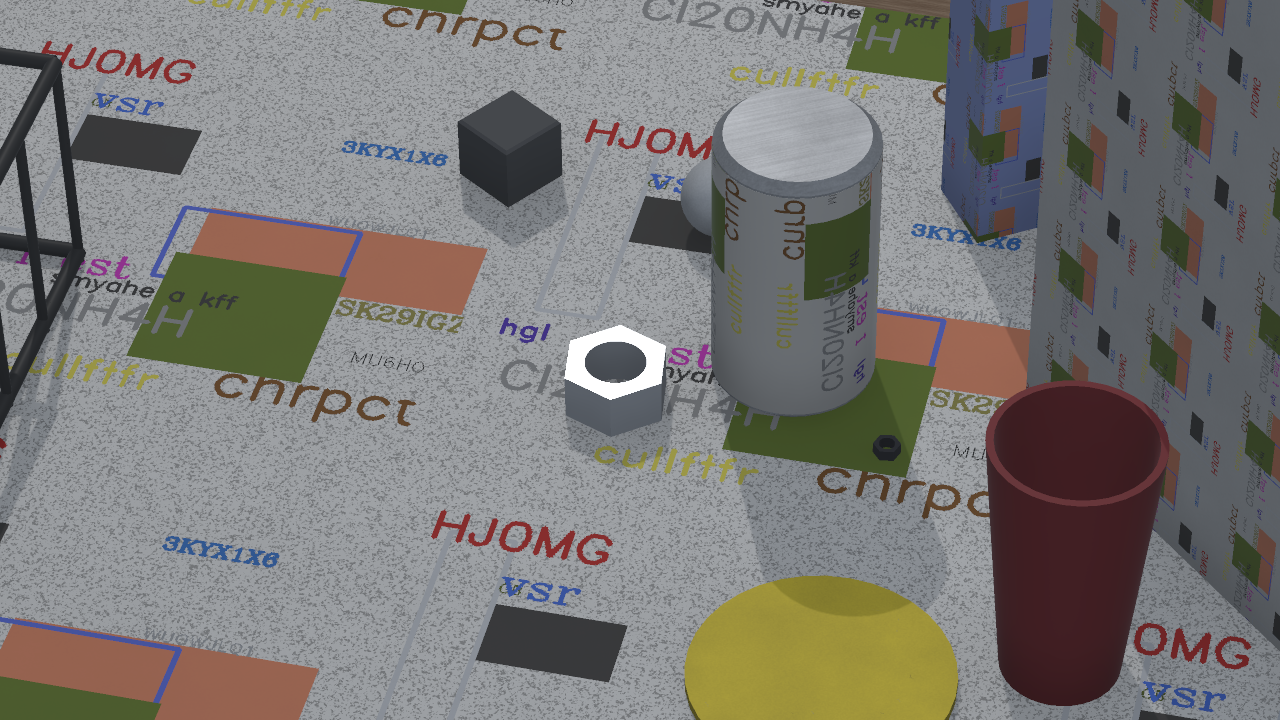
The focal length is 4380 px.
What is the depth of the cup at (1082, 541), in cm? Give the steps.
True span ≈ 12.4 cm
Endpoints: (1073, 380), (1092, 700)
Span in pixels = √((1092 - 1073)² + (700 - 380)²) = 321 px
Distance from the camera = focal length · true span / span in pixels = 4380 · 12.4 / 321 = 169.2 cm
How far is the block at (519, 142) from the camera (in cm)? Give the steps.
True span ≈ 4.8 cm
Endpoints: (463, 175), (557, 121)
Span in pixels = √((557 - 463)² + (175 - 121)²) = 108 px
Distance from the camera = focal length · true span / span in pixels = 4380 · 4.8 / 108 = 194.7 cm
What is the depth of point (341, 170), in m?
1.861
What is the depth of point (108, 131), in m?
1.881
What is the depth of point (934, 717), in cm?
161.7
